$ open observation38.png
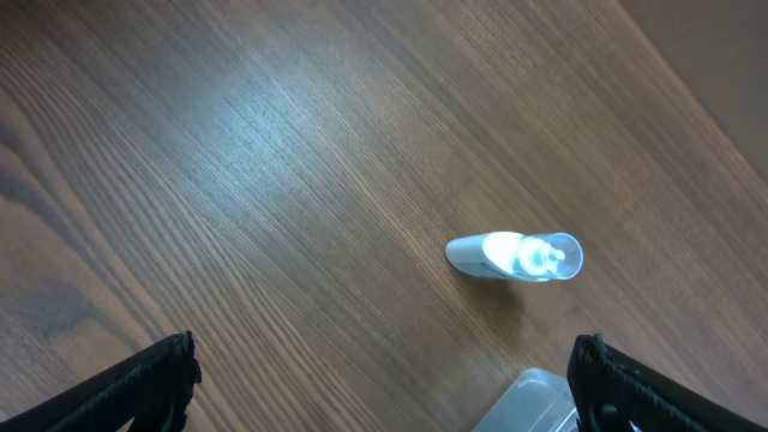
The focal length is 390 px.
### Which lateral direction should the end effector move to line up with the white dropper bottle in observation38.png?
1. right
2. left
1. right

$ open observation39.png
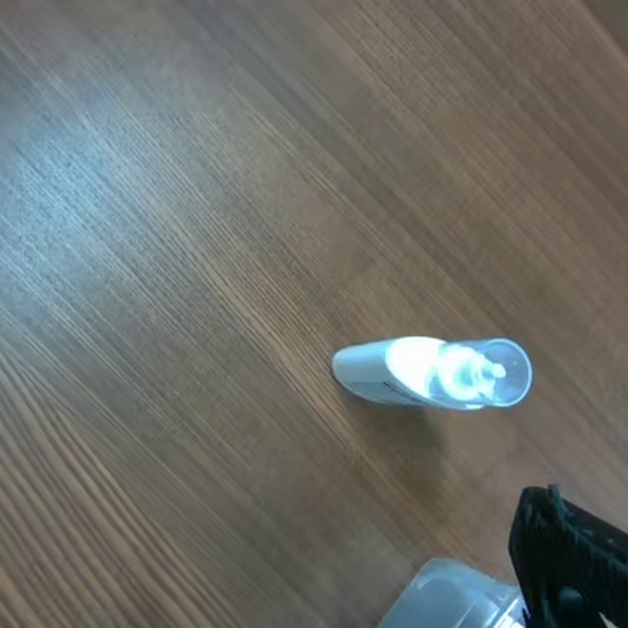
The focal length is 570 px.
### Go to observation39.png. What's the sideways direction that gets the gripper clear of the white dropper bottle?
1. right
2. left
2. left

